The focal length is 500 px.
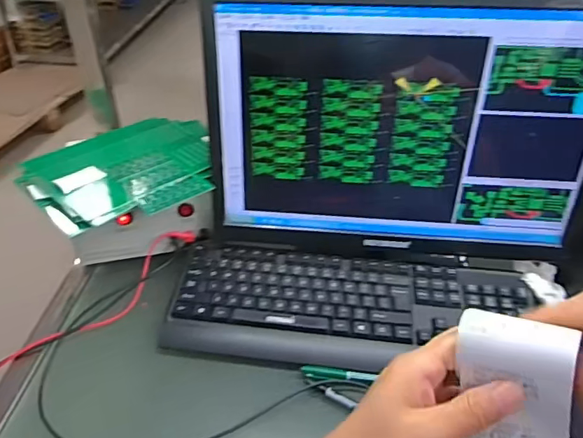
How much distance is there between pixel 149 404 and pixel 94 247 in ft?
0.763

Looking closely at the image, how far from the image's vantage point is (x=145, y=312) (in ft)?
1.951

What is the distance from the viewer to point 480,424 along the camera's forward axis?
26.9 centimetres

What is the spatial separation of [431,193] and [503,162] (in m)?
0.644

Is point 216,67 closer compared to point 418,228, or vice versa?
point 216,67

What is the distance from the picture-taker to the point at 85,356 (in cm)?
55.5

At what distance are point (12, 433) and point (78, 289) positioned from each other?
20.8cm

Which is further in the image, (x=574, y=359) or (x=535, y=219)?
(x=535, y=219)

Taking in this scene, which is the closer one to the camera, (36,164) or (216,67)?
(216,67)

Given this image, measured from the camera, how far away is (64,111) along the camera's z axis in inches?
101.75

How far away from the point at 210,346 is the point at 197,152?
265 mm

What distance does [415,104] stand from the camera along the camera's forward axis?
1.804 ft

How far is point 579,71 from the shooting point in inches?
20.03

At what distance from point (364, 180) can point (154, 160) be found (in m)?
0.275

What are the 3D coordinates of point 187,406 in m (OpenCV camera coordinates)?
(-0.113, 0.203, 0.530)

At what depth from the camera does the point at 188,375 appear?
1.808ft

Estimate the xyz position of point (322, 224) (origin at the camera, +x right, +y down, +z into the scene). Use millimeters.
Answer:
(39, 7, 637)

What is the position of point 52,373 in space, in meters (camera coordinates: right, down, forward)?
(-0.264, 0.171, 0.540)

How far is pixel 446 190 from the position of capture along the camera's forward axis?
1.957 ft

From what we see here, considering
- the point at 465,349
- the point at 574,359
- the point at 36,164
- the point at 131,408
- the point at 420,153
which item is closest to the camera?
the point at 574,359

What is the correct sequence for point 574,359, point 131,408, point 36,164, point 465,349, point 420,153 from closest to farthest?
point 574,359 < point 465,349 < point 131,408 < point 420,153 < point 36,164

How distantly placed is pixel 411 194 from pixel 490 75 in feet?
0.515

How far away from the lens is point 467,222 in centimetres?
61.3
